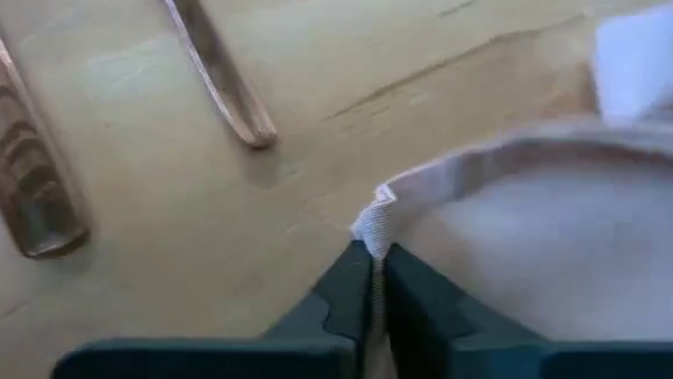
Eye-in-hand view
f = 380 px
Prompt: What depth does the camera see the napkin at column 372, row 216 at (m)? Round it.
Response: 0.10 metres.

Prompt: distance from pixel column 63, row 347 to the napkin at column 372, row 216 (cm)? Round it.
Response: 8 centimetres.

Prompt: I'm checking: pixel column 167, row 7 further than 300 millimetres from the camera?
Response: No.

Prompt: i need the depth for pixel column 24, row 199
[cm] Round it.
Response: 9 centimetres.

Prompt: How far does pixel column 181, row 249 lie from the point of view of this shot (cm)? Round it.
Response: 9 centimetres.

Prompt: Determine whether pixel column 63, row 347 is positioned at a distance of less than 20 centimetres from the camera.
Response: Yes.

